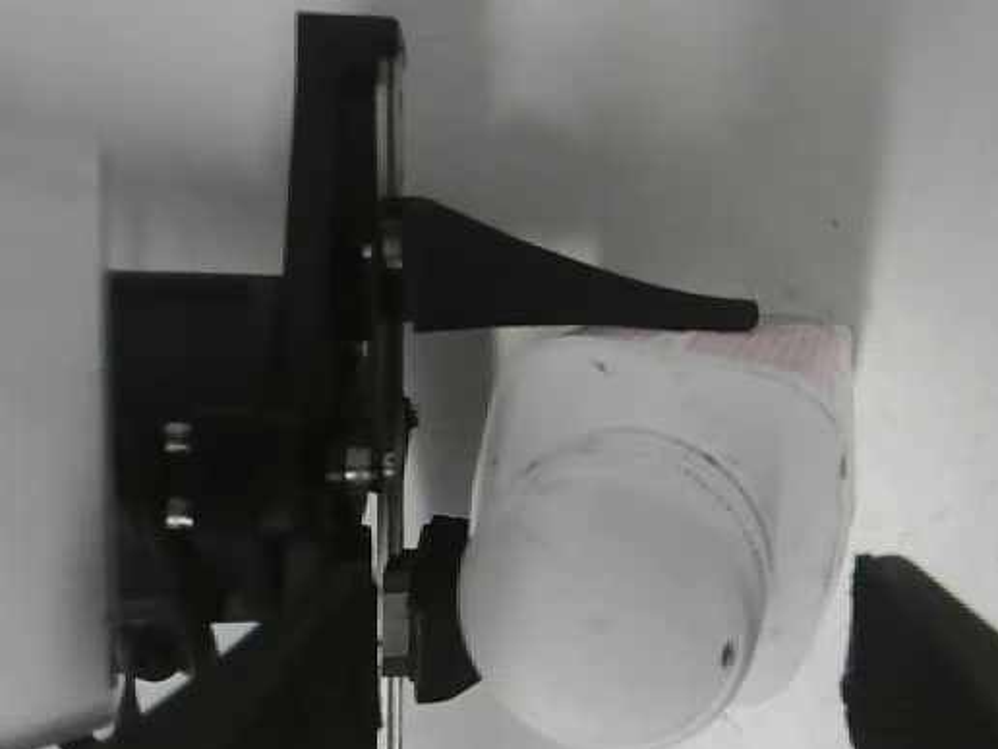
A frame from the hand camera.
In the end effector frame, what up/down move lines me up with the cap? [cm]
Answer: Should be 0.8 cm up.
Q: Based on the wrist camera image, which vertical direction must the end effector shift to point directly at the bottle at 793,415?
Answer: Go up to aim at the bottle.
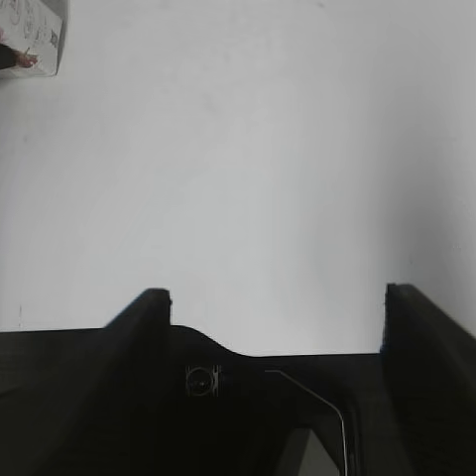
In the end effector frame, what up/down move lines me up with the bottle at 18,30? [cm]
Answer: Should be 5.1 cm up.
